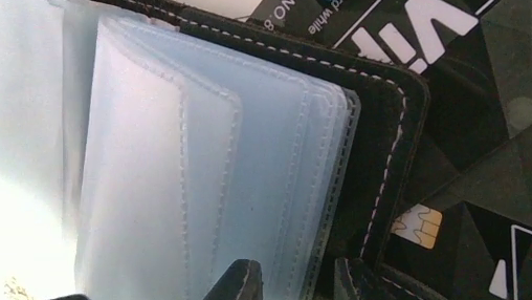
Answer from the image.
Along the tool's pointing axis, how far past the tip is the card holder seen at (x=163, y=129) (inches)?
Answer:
~0.8 inches
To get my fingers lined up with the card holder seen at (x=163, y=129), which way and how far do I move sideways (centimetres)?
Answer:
left by 3.3 centimetres
